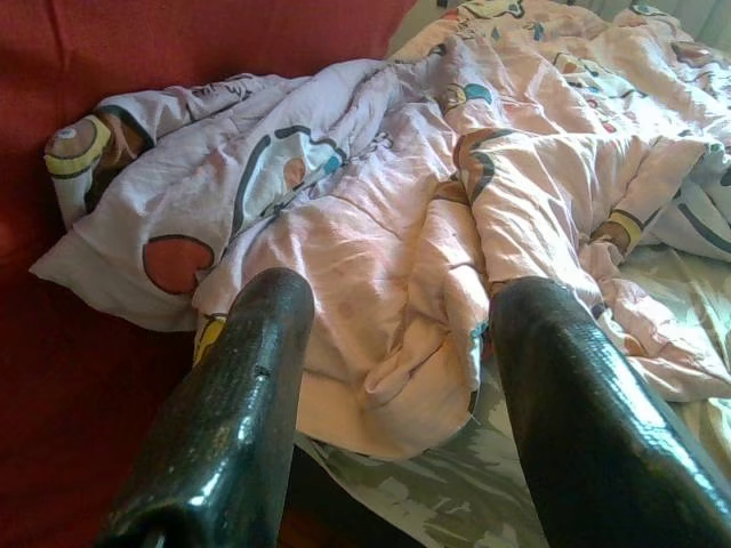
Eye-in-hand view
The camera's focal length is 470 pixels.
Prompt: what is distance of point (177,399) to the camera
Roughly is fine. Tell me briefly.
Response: Around 0.06 m.

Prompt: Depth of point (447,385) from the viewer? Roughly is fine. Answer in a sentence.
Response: It's about 0.33 m away.

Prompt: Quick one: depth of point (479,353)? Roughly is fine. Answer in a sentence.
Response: The depth is 0.32 m.

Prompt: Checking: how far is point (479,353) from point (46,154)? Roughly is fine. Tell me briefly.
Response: Close to 0.36 m.

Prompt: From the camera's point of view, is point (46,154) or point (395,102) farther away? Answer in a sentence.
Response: Point (395,102) is further away.

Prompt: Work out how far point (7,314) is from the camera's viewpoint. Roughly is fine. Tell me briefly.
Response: Close to 0.38 m.

